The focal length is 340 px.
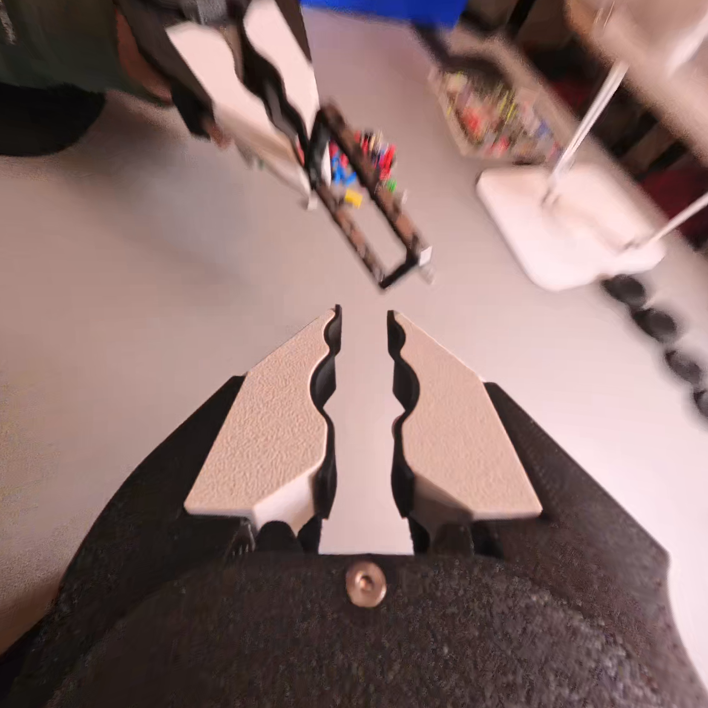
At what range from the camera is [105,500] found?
203 millimetres

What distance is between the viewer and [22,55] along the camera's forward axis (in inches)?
9.65

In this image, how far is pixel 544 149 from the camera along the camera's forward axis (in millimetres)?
464

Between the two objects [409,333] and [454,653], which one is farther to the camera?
[409,333]

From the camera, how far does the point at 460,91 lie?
0.472 meters

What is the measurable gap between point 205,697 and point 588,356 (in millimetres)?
379

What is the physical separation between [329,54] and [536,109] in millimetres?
321

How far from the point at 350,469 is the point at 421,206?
276mm

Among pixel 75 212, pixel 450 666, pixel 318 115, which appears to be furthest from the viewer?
pixel 75 212

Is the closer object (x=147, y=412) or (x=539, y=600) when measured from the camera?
(x=539, y=600)

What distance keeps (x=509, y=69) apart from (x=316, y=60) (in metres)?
0.340

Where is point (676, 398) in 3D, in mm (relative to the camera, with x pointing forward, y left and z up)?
(329, -323, -43)

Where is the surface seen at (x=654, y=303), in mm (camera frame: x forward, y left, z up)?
(383, -353, 61)

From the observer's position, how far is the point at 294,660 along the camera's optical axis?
0.145 feet

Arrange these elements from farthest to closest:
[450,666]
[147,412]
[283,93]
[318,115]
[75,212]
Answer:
[75,212] > [147,412] > [283,93] > [318,115] > [450,666]

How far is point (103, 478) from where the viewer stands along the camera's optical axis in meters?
0.207

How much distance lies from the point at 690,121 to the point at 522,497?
1.210 feet

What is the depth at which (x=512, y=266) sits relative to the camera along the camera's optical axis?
13.91 inches

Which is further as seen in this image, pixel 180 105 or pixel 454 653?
pixel 180 105

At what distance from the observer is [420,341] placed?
0.109 meters

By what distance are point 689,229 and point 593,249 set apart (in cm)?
161.0

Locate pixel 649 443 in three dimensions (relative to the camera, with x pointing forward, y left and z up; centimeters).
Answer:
(29.9, -26.7, -7.9)

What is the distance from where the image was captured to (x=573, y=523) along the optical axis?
0.061 metres
